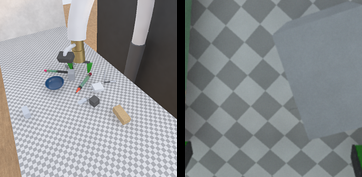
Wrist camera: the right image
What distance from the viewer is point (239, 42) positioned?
0.12m

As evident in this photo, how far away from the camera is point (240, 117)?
0.14 metres

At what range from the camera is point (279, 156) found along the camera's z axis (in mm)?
140

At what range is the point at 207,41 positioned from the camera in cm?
12.6
